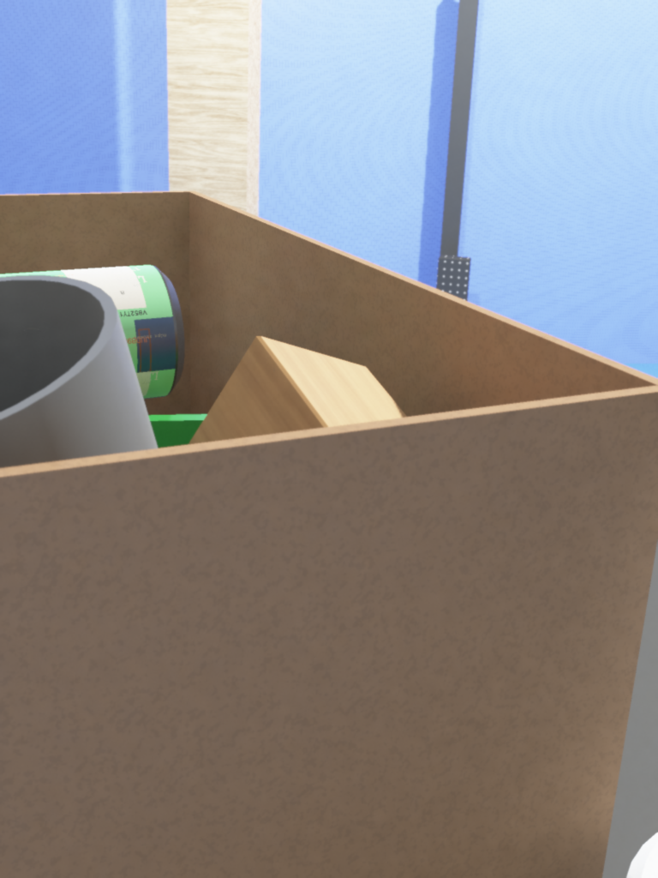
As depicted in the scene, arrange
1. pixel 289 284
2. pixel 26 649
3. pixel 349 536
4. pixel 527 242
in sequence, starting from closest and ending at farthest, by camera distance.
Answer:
pixel 26 649 → pixel 349 536 → pixel 289 284 → pixel 527 242

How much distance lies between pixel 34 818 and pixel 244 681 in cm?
5.3

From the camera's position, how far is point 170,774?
23.6cm

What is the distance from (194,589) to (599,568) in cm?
11.2

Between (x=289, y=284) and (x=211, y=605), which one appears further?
(x=289, y=284)

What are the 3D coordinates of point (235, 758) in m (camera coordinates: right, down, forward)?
(-0.022, 0.074, 0.242)

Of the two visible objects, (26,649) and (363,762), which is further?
(363,762)

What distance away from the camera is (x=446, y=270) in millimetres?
2999

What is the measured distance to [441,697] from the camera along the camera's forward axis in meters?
0.265

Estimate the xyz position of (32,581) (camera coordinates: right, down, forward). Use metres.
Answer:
(-0.058, 0.028, 0.206)

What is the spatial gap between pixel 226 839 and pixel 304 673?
46 mm

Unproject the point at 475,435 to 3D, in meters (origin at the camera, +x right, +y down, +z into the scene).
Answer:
(0.034, -0.001, 0.242)

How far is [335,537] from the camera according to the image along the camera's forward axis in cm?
23.4

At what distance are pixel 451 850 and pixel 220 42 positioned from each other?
7.984 ft

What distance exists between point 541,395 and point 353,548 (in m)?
0.102

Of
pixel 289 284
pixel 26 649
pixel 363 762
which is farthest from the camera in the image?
pixel 289 284

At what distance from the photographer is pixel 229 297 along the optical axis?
542 millimetres

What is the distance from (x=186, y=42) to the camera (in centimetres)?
248.3

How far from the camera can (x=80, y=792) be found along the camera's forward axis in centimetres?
22.7

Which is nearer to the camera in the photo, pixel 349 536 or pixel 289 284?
pixel 349 536

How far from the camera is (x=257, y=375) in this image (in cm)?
31.6

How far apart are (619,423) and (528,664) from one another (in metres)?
0.068

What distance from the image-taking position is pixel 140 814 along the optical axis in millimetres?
236
